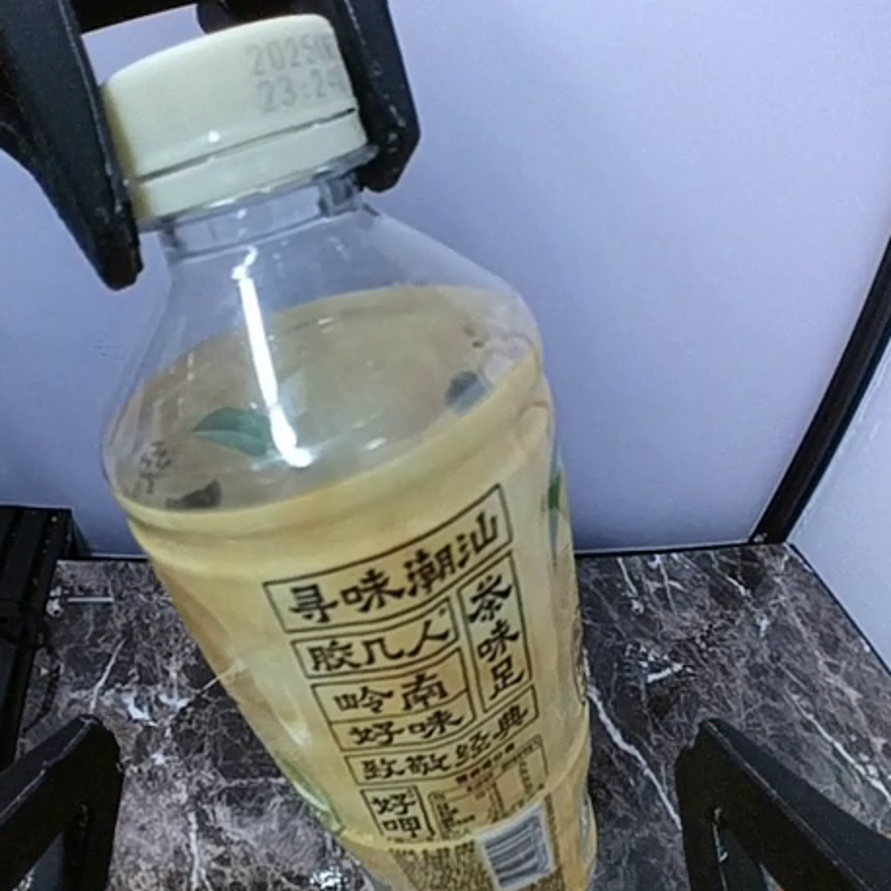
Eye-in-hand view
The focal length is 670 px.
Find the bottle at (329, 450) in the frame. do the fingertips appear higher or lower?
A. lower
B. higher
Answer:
A.
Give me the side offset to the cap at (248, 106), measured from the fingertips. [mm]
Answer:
Left by 15 millimeters.
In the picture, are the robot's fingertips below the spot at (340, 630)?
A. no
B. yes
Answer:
B.
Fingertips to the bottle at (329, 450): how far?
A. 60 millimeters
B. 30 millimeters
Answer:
A.
